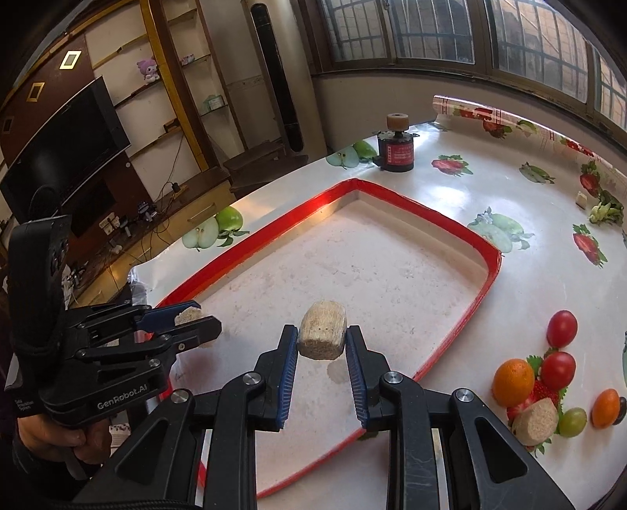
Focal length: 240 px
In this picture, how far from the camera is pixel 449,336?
~16.5 centimeters
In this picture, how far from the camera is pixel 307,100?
~156.1 centimeters
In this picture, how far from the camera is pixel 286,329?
~11.6 centimeters
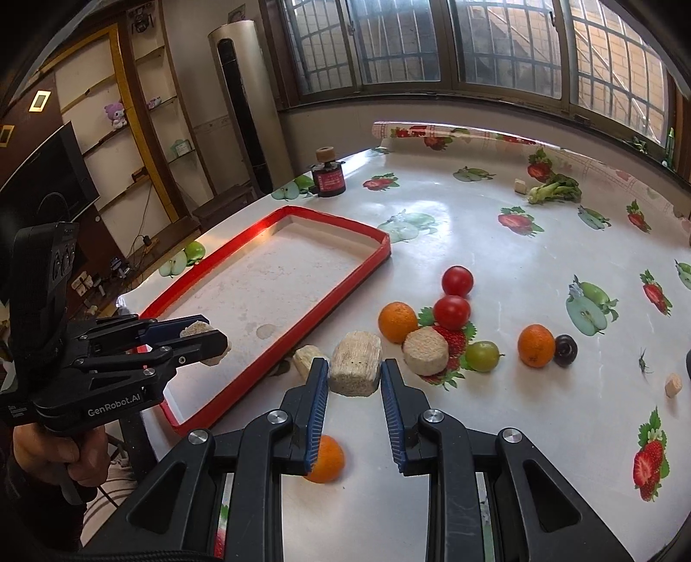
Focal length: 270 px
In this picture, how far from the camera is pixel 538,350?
~17.1 centimeters
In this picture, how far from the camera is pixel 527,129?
~85.1 centimeters
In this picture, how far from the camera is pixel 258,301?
~29.5 centimeters
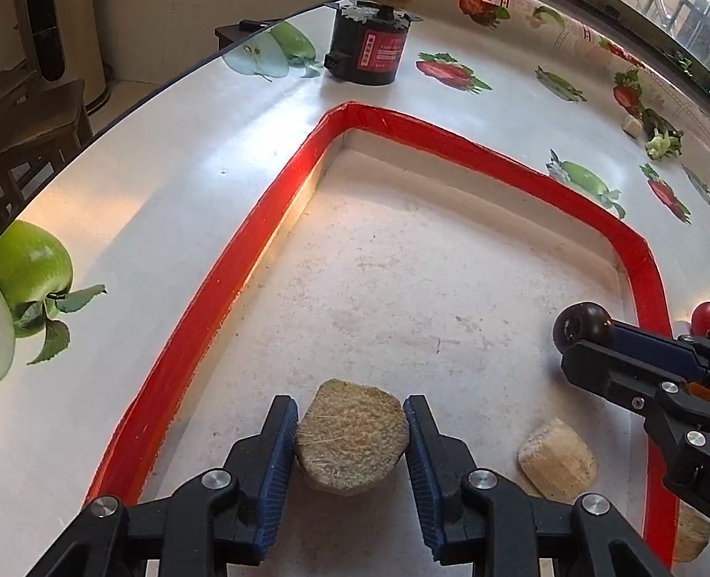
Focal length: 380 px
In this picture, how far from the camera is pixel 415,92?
~28.1 centimeters
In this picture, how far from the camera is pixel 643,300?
~17.9 centimeters
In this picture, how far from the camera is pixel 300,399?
~13.0 centimeters
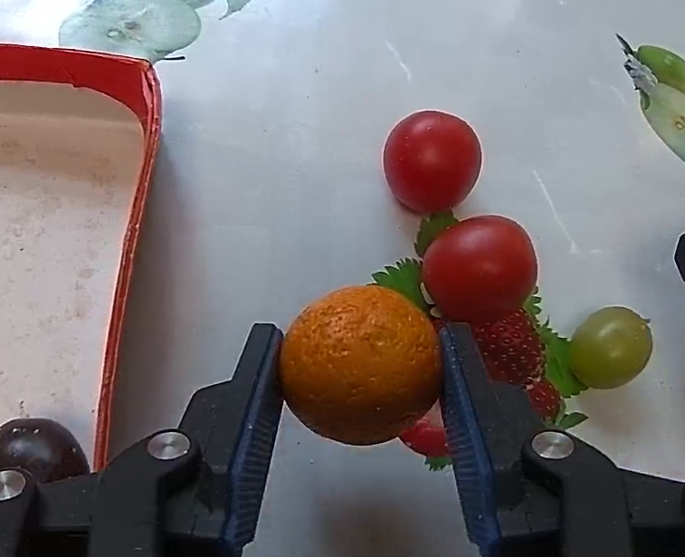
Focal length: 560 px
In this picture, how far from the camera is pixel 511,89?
~22.1 centimeters
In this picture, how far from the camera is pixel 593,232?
~19.6 centimeters
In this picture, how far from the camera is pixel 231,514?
~7.5 centimeters
